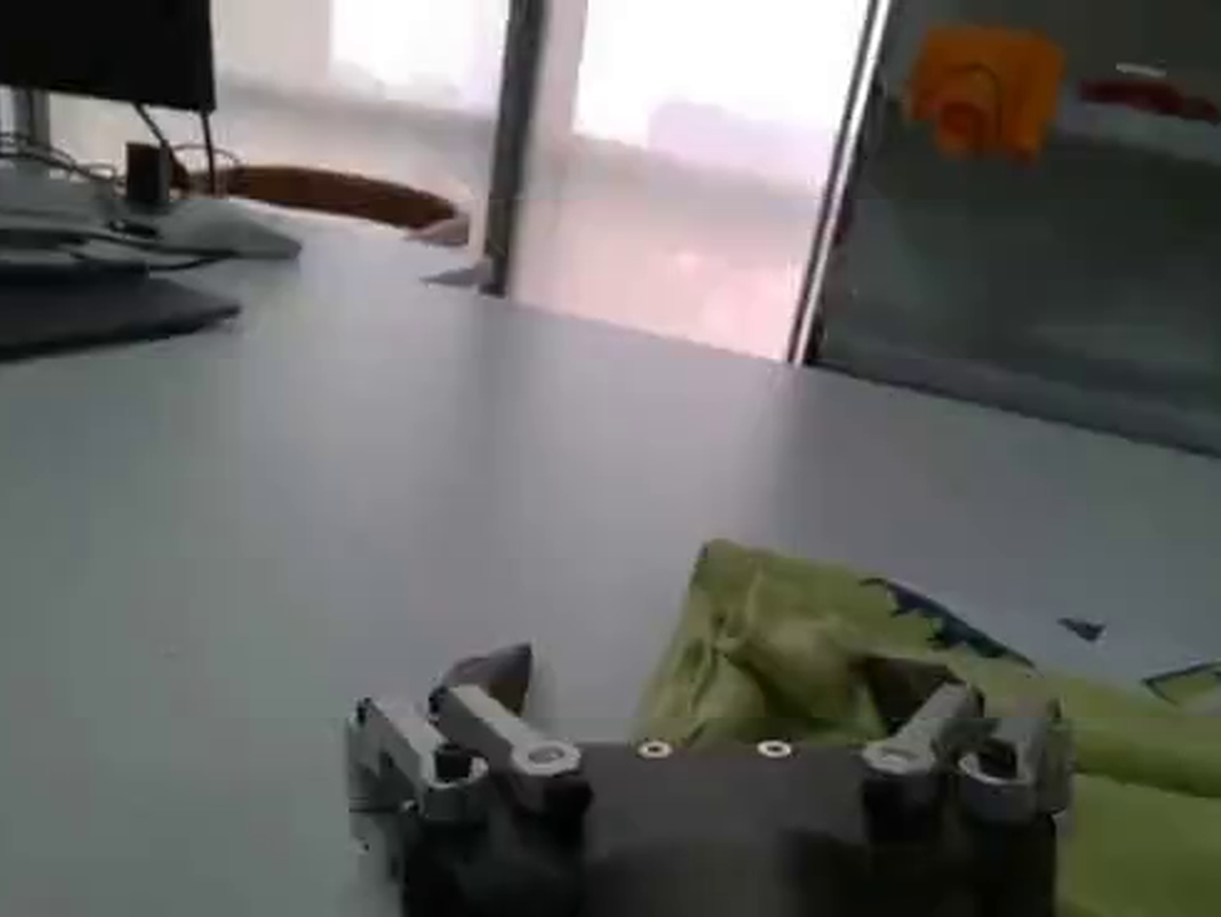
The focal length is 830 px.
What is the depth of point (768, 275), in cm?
171.1
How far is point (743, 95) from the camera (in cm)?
161.8
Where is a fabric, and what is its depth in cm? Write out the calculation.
Position in the image: (988, 71)
Edge pixels: (910, 81), (1055, 105)
Size in pixels = √((1055 − 910)² + (105 − 81)²) = 147 px
True size ≈ 18.2 cm
Depth = focal length × true size / size in pixels = 830 × 18.2 / 147 = 102.8 cm
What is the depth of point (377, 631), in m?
0.229
